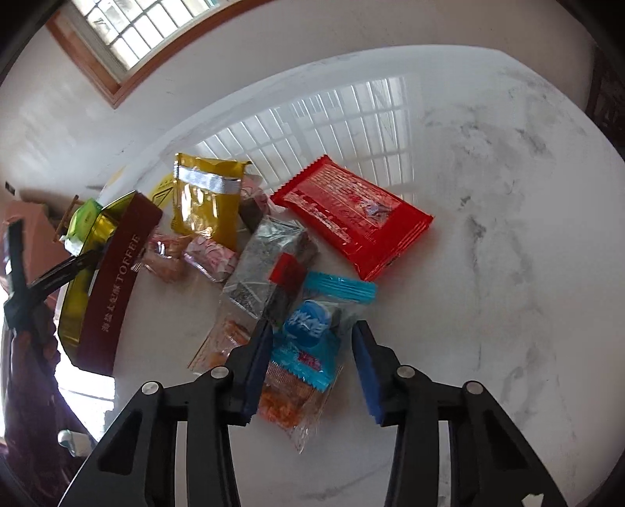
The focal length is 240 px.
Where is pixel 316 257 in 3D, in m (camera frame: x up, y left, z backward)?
(0.005, -0.004, -0.158)

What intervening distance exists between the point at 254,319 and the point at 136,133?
145.4 cm

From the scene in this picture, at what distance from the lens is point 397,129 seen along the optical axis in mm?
192

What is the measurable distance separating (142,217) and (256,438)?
27.2 cm

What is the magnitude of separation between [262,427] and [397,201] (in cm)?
16.5

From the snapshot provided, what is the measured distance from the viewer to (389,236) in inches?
5.32

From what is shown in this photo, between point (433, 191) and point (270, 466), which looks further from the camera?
point (433, 191)

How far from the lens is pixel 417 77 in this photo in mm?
231

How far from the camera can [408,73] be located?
24.3cm

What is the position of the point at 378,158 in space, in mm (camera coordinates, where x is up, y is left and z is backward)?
(89, -56, -182)

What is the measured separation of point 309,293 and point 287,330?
31 millimetres

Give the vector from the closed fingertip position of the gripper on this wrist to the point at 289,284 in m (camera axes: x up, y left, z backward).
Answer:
(0.025, 0.014, -0.009)

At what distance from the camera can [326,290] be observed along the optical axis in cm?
13.7

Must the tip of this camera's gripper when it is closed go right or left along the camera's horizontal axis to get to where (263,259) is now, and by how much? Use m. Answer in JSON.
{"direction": "left", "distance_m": 0.029}

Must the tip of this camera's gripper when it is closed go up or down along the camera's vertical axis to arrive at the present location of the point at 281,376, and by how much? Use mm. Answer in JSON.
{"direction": "down", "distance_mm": 21}

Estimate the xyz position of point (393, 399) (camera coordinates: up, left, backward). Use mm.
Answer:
(-44, -27, -66)

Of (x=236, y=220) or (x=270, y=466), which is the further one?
(x=236, y=220)

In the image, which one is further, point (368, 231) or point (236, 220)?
point (236, 220)

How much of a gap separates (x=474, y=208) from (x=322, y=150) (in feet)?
0.473

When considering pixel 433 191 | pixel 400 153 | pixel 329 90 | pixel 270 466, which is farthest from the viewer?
pixel 329 90

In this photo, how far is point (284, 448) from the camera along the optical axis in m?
0.111

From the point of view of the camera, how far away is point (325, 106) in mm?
252

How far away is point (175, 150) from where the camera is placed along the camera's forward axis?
0.384m

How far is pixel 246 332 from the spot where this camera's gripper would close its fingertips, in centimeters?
4.0

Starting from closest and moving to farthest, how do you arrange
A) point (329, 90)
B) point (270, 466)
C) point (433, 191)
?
point (270, 466)
point (433, 191)
point (329, 90)

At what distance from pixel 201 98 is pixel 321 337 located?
1.222 metres

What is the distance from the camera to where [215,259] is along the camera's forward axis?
14.9 cm
